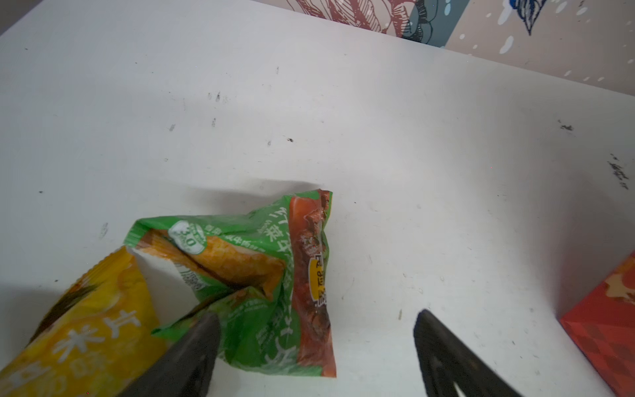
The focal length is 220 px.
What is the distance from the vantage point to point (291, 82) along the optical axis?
0.294 m

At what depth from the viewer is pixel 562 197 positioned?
0.963ft

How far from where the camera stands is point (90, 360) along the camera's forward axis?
10.1cm

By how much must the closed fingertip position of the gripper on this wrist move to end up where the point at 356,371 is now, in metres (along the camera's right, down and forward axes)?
(0.031, 0.074, 0.073)

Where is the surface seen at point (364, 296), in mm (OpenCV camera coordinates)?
(42, 83, 192)

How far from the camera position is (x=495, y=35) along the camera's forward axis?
409mm

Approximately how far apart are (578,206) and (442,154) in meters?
0.192

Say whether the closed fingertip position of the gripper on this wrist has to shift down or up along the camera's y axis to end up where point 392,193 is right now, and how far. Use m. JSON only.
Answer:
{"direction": "up", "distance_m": 0.051}

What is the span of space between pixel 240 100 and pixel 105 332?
22.8 centimetres

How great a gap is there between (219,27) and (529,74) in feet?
1.836

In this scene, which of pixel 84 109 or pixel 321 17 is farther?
pixel 321 17

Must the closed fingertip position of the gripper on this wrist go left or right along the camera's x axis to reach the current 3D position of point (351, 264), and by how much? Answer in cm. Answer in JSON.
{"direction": "right", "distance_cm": 3.2}

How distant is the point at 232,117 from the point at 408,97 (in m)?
0.248

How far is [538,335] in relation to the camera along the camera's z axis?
0.673 feet

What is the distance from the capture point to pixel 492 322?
0.666ft

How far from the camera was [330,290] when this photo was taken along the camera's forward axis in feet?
0.619

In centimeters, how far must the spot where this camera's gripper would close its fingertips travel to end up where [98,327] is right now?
11.5

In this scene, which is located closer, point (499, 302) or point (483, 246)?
point (499, 302)

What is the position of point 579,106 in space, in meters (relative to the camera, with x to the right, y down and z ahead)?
(0.486, -0.151, 0.411)

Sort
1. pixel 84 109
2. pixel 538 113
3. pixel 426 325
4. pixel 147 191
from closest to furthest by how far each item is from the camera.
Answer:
pixel 426 325 → pixel 147 191 → pixel 84 109 → pixel 538 113

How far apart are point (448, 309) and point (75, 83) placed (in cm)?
42.4

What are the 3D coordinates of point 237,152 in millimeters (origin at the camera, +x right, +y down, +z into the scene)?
(-81, -40, 232)

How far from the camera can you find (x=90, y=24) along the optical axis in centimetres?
27.5

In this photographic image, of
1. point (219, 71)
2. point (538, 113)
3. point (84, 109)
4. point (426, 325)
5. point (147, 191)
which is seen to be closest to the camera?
point (426, 325)

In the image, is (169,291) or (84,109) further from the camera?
(84,109)

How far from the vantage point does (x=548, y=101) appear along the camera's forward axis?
1.305 ft

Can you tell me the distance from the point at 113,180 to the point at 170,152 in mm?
50
